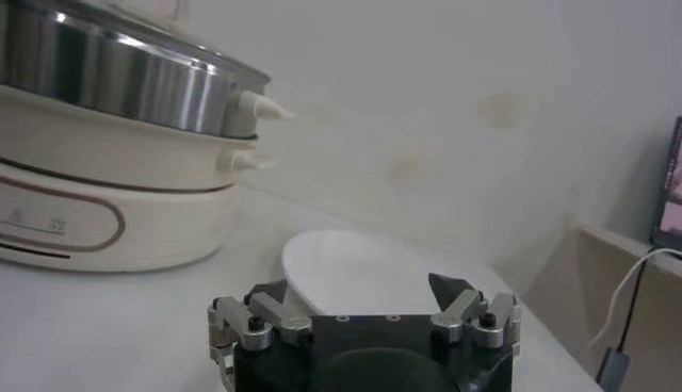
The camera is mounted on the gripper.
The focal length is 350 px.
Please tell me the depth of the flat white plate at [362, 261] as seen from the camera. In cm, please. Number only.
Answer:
54
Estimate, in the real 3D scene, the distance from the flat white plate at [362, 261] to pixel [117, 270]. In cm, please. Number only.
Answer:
32
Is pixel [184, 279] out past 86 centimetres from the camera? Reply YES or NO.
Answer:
NO
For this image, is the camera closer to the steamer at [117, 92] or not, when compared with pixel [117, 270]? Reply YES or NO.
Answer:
YES
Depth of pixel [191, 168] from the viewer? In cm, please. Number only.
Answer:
33
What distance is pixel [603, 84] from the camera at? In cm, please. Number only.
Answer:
72
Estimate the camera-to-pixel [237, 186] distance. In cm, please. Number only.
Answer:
43
